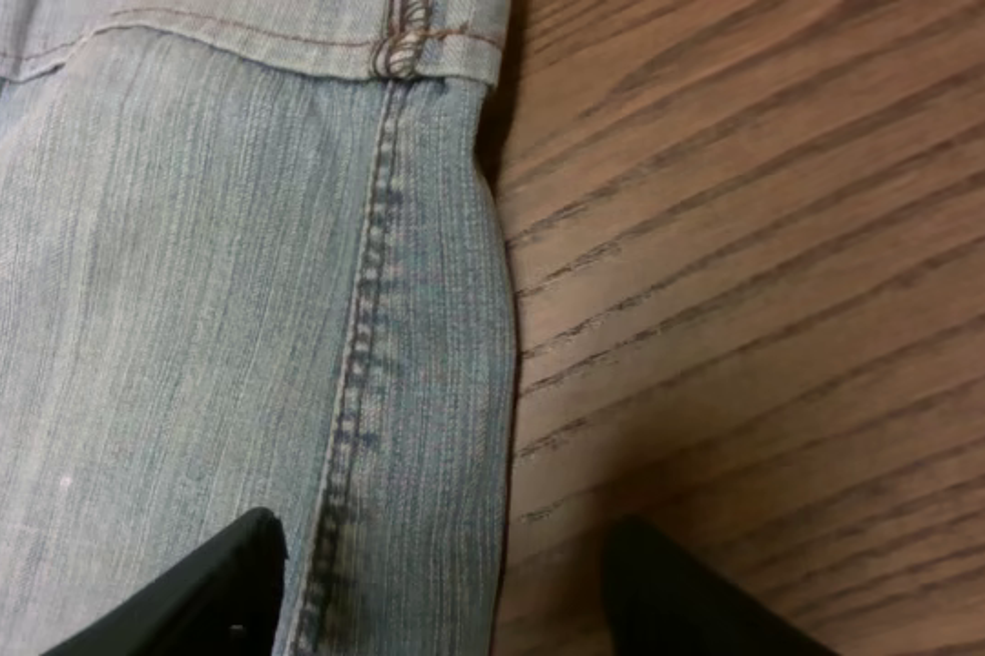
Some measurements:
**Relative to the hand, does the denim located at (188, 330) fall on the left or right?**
left

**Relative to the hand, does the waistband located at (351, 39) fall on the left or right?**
left

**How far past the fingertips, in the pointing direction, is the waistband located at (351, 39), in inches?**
3.2 in

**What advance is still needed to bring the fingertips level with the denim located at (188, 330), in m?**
0.044 m

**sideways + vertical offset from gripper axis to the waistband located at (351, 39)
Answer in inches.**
0.8 in to the left; 2.9 in up

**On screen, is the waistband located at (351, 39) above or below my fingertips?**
above

